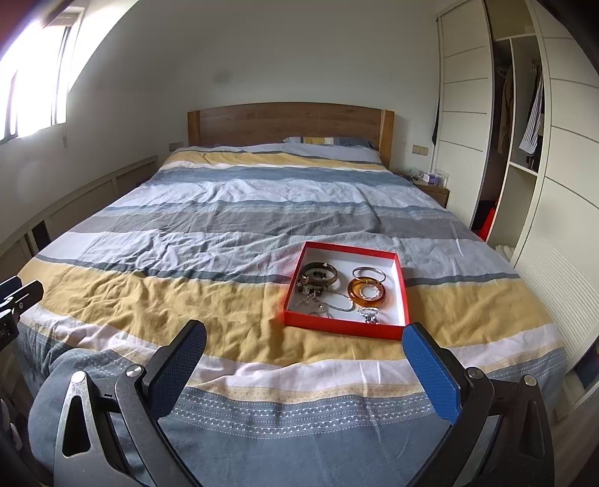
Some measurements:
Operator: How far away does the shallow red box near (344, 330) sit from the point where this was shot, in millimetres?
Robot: 343 mm
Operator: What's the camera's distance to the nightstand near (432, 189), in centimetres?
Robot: 167.7 cm
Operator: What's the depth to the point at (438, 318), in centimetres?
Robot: 36.5 cm
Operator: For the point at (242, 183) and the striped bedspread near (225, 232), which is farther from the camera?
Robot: The point at (242, 183)
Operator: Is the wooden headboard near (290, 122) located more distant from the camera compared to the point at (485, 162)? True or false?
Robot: True
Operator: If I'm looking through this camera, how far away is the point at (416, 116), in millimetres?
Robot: 1684 mm
